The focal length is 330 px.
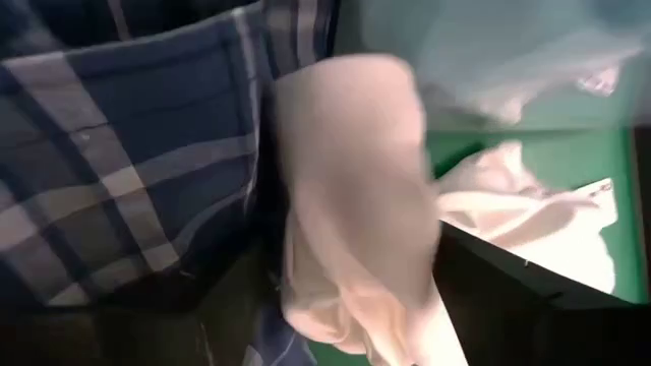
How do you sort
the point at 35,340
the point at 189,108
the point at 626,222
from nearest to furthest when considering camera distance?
the point at 35,340 < the point at 189,108 < the point at 626,222

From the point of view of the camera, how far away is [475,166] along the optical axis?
0.628 feet

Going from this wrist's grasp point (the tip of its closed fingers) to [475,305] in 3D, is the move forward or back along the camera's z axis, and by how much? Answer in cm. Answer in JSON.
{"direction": "back", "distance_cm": 2.9}

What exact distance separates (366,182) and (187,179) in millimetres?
41

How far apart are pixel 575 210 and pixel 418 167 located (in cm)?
15.3

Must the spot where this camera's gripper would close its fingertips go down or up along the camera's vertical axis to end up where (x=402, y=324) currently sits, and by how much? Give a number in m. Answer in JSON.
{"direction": "down", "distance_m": 0.026}

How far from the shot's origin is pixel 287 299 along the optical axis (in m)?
0.096

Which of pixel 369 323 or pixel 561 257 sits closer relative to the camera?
pixel 369 323

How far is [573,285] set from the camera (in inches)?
2.61

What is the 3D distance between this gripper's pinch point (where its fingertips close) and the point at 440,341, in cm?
4.5

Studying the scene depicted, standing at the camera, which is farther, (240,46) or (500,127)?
(500,127)

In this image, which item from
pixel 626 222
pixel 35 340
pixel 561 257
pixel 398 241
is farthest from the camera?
pixel 626 222

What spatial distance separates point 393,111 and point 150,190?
0.183ft

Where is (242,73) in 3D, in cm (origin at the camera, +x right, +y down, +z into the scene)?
(-1.6, -2.2, 6.7)

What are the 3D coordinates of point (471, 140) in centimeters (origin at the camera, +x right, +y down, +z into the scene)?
(9.1, -2.5, 20.4)

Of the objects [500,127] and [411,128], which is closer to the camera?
[411,128]

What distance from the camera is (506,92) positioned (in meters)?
0.196

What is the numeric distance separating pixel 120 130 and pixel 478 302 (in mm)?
86

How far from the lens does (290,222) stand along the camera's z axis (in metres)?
0.088

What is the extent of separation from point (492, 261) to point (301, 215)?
0.046 metres

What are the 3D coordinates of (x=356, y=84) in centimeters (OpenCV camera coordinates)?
(0.7, -2.2, 7.5)

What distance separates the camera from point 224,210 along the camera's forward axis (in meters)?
0.078

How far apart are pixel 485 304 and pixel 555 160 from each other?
0.208 m

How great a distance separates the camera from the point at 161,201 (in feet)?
0.220

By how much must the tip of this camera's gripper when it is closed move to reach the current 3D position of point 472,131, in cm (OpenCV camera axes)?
(8.2, -5.0, 9.5)

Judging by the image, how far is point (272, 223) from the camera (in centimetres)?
9.6

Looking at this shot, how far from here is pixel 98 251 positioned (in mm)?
64
